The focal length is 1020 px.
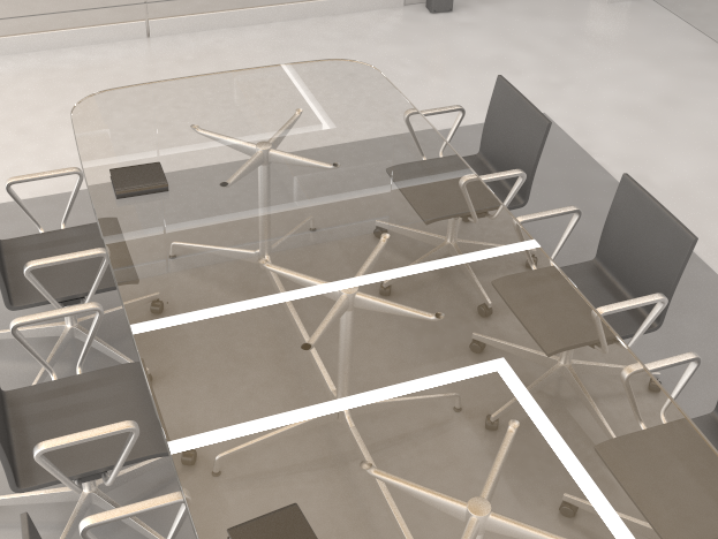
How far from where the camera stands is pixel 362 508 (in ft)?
8.33

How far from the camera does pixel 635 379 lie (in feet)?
9.64

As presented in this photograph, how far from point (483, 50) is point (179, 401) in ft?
13.3

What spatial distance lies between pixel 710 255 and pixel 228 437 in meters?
2.80

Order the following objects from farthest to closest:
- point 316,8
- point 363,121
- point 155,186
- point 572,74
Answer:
point 316,8
point 572,74
point 363,121
point 155,186

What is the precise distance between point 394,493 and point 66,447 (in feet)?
3.46

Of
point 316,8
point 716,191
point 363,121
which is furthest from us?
point 316,8

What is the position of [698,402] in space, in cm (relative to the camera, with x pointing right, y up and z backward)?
(129, -50, -390)

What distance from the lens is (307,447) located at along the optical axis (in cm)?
269

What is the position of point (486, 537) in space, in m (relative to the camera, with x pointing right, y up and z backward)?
(0.31, -0.64, -2.49)

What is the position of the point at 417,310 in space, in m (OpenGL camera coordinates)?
(0.18, -0.12, -3.14)

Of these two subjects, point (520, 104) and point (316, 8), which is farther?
point (316, 8)

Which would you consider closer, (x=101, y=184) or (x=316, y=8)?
(x=101, y=184)

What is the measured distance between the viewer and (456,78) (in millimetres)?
5931

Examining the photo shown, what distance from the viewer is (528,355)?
2998mm

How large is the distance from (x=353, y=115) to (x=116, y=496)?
1.70 metres

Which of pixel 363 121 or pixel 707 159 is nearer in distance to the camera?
pixel 363 121

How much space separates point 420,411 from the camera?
9.20ft

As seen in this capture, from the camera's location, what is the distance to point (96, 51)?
602 centimetres

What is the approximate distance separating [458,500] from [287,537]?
441 millimetres

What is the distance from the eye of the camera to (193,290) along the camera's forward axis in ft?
10.4

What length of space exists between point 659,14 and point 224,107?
389 cm

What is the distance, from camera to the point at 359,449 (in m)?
2.69
